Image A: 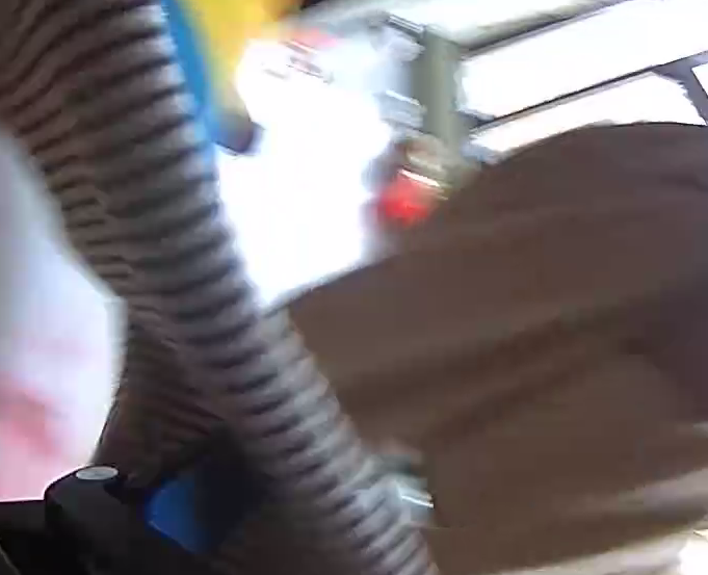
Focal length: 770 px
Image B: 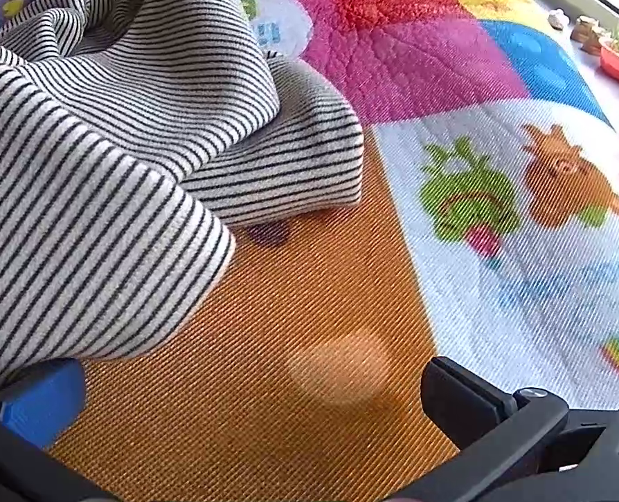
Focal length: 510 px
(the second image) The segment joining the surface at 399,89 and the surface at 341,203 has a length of 0.116 meters.
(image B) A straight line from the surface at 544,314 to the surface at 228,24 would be 0.186 meters long.
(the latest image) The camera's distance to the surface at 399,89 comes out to 0.289 meters.
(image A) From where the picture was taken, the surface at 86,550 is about 0.082 meters away.
